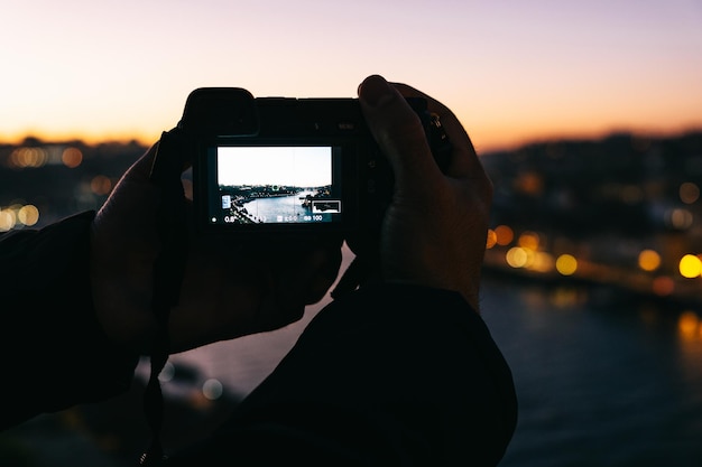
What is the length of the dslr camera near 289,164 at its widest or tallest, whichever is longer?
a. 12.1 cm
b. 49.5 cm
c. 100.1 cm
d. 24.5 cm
a.
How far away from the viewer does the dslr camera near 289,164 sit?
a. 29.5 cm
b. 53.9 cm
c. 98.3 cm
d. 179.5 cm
b.
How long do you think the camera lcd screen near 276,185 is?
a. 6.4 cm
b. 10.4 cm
a.
